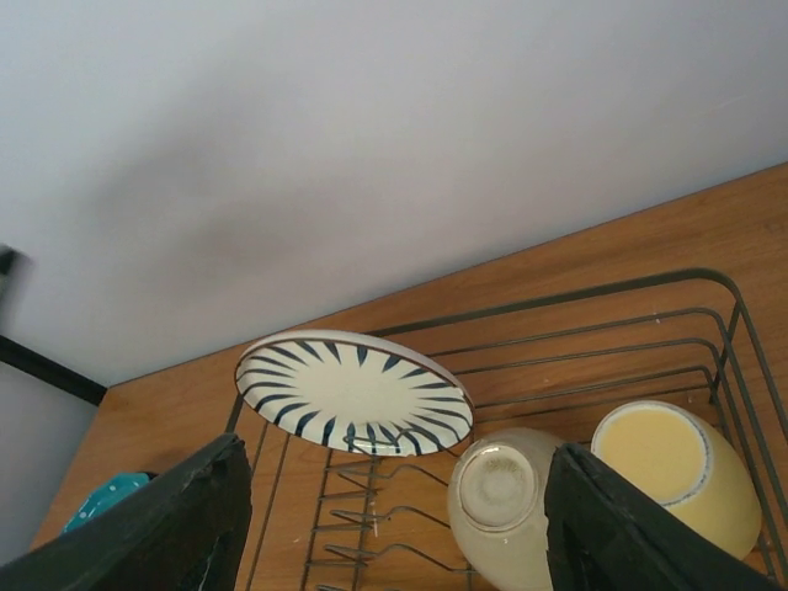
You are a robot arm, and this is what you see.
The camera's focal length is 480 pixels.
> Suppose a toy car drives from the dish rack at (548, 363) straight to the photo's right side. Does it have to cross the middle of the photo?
no
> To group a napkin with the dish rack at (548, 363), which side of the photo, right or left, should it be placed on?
right
